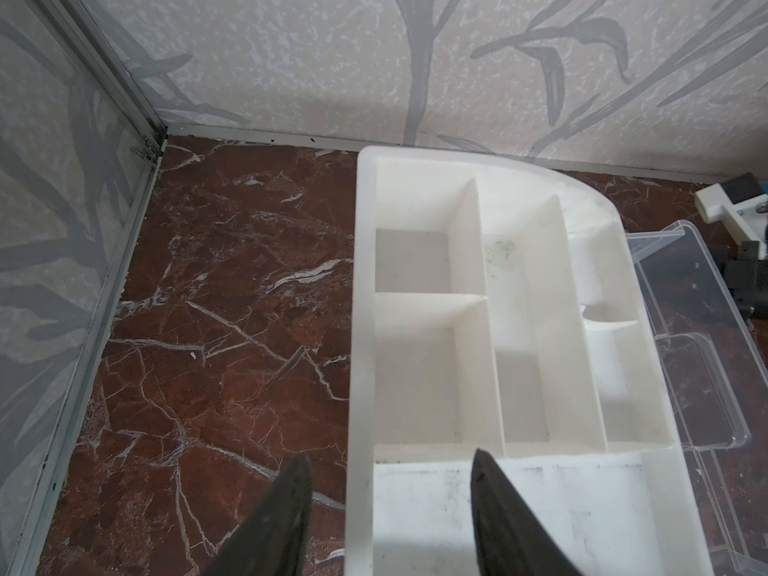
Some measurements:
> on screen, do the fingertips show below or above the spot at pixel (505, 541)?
Above
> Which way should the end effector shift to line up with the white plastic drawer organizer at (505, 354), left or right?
Right
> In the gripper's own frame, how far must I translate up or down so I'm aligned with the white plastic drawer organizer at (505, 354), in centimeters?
3.2cm down
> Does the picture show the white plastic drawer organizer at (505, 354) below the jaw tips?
No
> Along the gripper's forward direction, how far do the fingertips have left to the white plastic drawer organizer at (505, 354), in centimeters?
9.1cm
